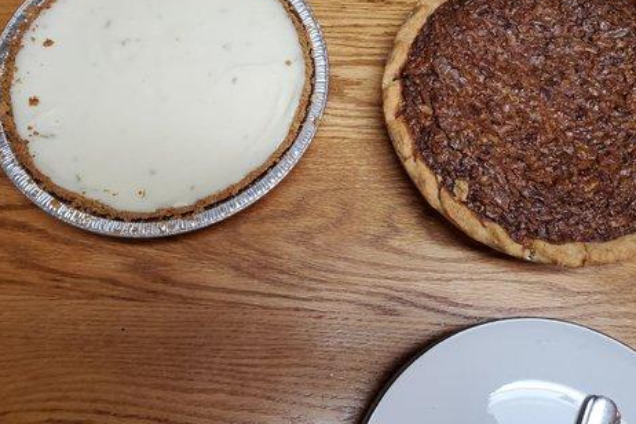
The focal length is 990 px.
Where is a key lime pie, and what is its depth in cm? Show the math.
Location: (156, 84)
Opposite edges: (7, 128), (307, 40)
Size in the image = sqrt((307 - 7)^2 + (128 - 40)^2) = 313 px
Actual size ≈ 21.0 cm
Depth = focal length * actual size / size in the image = 990 * 21.0 / 313 = 66.4 cm
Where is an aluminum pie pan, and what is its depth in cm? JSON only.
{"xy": [168, 222], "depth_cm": 62.8}
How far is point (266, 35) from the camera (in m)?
0.682
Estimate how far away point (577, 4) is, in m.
0.687
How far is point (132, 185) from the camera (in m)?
0.643
